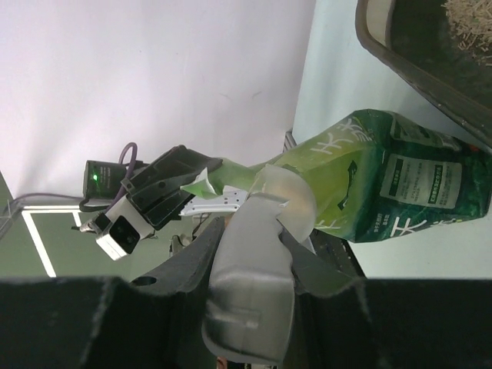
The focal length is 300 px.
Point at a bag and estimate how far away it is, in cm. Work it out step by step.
Position in the image: (387, 177)
Opposite edges: (325, 231), (360, 110)
Span in the image = sqrt((360 - 325)**2 + (231 - 110)**2) = 126 px
Real span ~ 12.9 cm
Distance from the camera = focal length * real span / span in the image = 300 * 12.9 / 126 = 30.7 cm
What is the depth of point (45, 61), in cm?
80.0
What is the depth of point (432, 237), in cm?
35.8
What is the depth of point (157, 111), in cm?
91.6
